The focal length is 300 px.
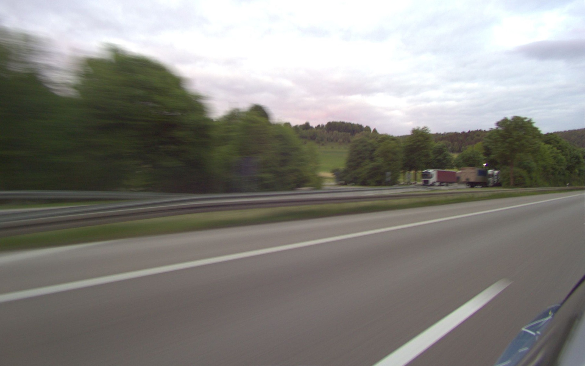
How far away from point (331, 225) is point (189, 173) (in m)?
19.2

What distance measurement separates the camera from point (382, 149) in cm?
6991

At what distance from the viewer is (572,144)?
241ft

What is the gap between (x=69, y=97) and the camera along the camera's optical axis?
57.5 ft

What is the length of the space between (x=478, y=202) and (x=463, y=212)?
8.67m

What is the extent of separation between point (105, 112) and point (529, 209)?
27.2 meters

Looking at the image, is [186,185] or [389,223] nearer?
[389,223]

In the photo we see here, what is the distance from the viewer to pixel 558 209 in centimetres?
1598

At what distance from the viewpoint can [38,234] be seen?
23.5 ft

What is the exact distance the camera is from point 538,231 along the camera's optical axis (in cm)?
897

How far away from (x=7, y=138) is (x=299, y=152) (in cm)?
3277

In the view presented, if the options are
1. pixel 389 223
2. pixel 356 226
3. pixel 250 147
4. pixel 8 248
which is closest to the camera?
pixel 8 248

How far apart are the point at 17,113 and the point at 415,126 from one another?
79244 mm

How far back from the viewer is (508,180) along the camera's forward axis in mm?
50430

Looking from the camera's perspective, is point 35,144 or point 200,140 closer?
point 35,144

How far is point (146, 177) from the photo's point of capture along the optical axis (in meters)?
23.8

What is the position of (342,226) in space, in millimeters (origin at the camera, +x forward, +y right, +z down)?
(9694, 1714, 1438)

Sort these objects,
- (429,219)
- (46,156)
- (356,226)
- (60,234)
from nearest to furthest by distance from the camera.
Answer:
1. (60,234)
2. (356,226)
3. (429,219)
4. (46,156)

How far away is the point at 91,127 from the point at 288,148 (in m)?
24.0

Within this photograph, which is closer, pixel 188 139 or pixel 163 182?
pixel 163 182

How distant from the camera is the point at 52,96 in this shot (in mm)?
19524

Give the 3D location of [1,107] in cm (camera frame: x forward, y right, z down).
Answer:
(1772, -1678, -407)

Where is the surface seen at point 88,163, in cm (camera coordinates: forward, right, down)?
(2035, -1345, -107)
